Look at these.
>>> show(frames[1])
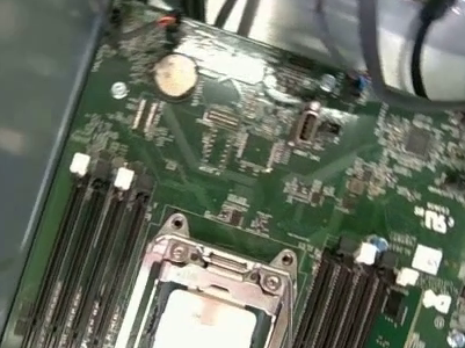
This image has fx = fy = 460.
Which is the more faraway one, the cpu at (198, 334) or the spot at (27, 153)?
cpu at (198, 334)

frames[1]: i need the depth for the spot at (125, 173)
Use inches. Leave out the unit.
7.9

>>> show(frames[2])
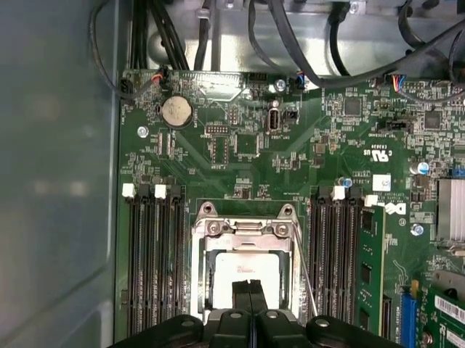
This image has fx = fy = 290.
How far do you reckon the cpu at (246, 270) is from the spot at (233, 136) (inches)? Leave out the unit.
3.6

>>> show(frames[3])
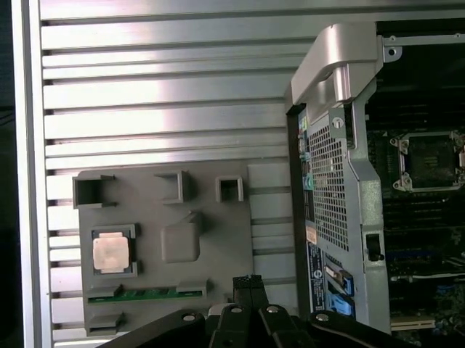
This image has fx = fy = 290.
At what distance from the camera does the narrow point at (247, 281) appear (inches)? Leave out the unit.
6.0

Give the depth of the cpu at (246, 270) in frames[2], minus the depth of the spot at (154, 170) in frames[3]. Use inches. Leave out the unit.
-7.0

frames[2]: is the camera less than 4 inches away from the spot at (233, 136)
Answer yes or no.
No

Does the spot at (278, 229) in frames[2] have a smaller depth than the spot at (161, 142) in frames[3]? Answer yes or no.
Yes

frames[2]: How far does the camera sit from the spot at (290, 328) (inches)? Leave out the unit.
3.9

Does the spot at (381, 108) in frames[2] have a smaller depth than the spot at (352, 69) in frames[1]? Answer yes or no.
Yes

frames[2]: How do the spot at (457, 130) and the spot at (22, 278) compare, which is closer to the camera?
spot at (22, 278)

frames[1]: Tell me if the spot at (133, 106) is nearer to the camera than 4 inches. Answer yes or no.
No

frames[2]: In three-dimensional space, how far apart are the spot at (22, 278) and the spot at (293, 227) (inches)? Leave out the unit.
5.9

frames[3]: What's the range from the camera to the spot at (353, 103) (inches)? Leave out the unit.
8.9

